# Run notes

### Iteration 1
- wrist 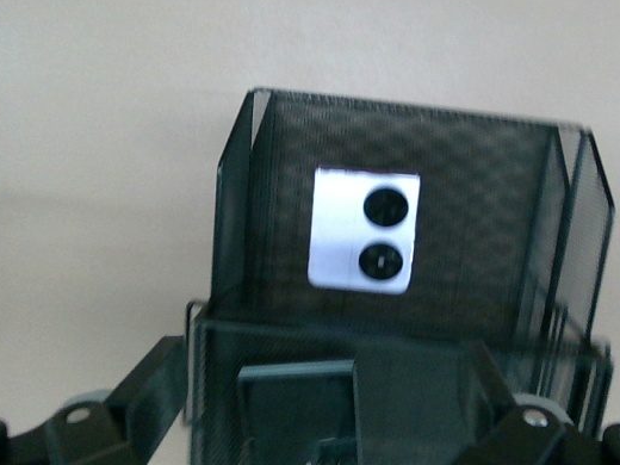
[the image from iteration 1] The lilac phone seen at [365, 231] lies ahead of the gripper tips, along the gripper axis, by 16.4 cm.

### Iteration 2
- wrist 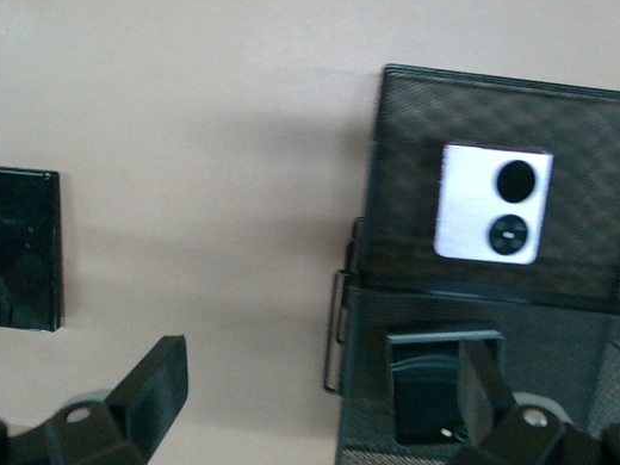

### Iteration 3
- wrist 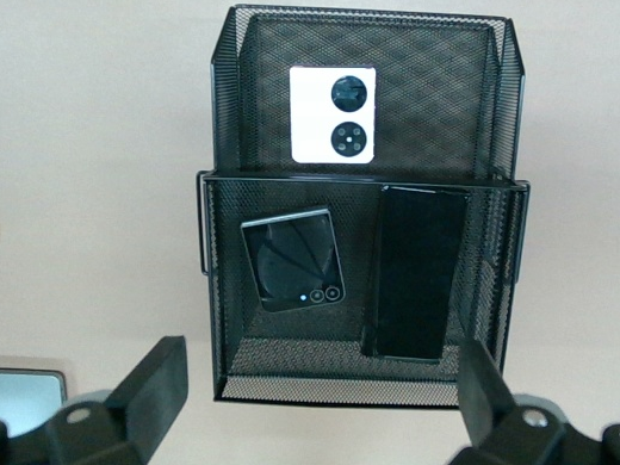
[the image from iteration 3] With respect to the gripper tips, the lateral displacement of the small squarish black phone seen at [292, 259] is 4.0 cm left.
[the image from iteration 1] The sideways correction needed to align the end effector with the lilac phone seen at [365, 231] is 1.8 cm right.
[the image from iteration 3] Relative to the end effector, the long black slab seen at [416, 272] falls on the right.
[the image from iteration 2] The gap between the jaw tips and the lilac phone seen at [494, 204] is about 20.7 cm.
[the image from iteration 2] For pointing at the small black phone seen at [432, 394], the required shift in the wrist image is down.
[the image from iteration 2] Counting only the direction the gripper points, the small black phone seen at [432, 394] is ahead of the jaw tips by 12.7 cm.
